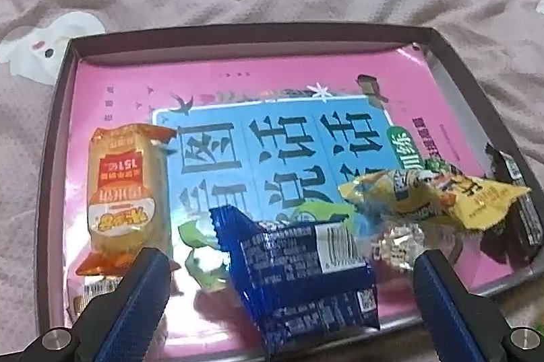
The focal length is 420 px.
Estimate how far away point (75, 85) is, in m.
0.260
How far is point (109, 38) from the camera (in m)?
0.271
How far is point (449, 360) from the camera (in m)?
0.084
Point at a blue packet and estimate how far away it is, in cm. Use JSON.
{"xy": [302, 281], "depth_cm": 16.7}
